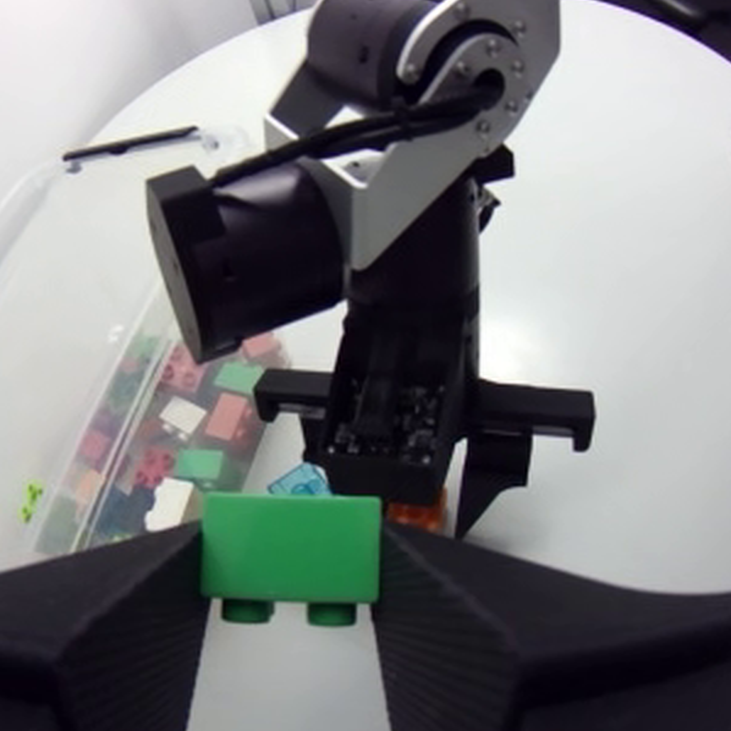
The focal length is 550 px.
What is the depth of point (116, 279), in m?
0.410
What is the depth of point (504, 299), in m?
0.384
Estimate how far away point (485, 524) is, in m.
0.301
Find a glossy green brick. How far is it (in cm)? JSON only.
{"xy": [292, 548], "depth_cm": 9.4}
